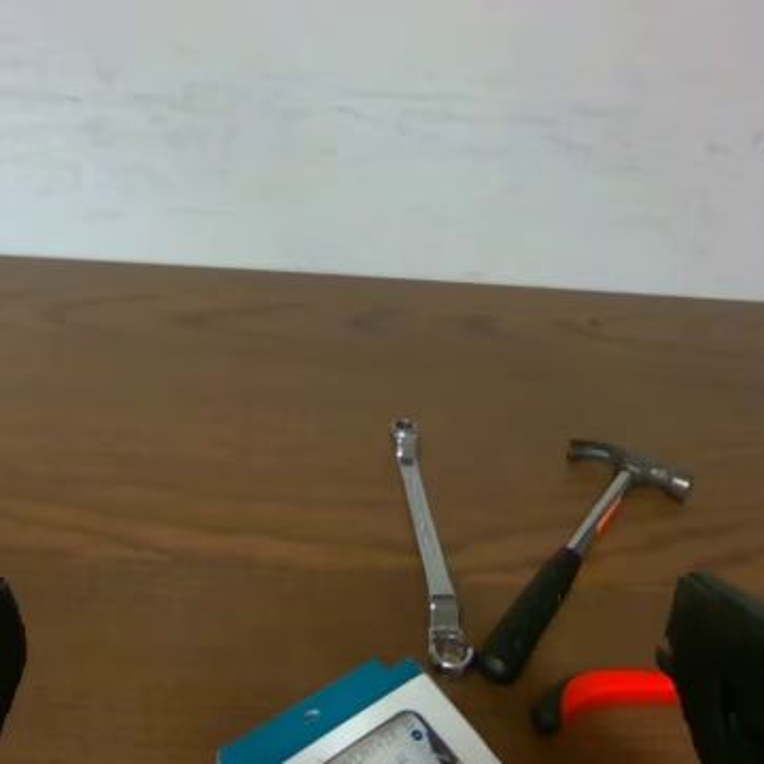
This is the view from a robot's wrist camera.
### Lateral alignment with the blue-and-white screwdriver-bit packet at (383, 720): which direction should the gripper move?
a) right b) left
a)

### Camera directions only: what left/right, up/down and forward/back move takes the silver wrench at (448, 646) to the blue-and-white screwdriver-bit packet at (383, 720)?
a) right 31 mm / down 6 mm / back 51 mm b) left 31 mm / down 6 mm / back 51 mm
b)

